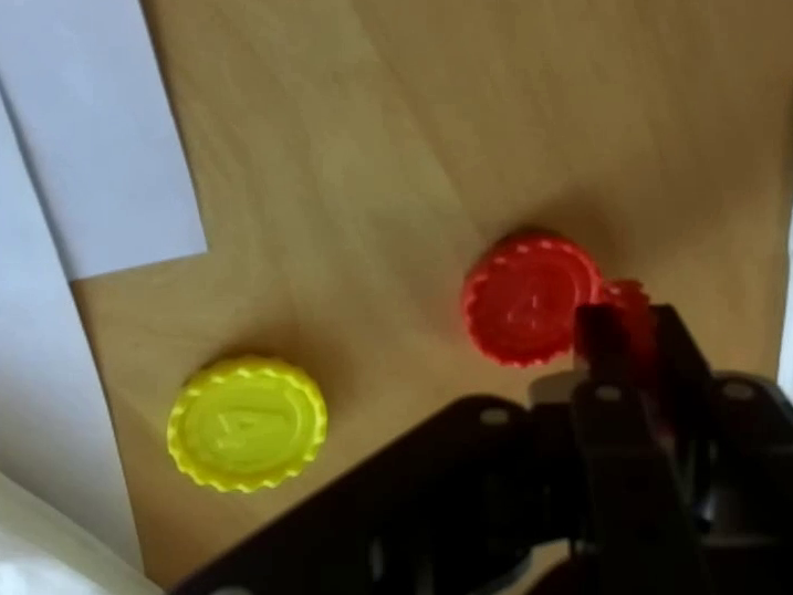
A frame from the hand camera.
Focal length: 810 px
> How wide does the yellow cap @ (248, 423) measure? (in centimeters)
~3.1 centimeters
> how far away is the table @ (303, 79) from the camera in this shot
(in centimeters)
~14.3 centimeters
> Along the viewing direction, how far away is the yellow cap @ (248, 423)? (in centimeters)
~16.6 centimeters
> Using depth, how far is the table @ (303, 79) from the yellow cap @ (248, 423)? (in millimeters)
~71 millimeters
